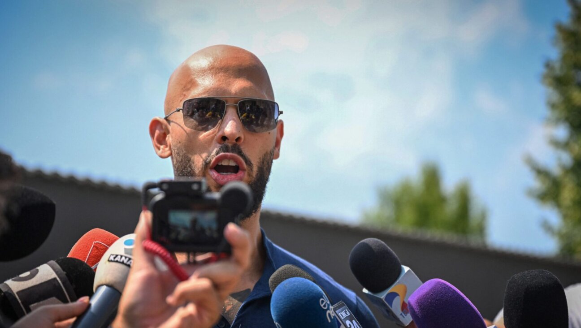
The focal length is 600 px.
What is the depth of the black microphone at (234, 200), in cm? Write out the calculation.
Edge pixels: (238, 181), (238, 219)
True size across the line of sight ≈ 9.2 cm
Size in pixels = 219 - 181 = 38 px
Distance = focal length · true size / size in pixels = 600 · 9.2 / 38 = 145.3 cm
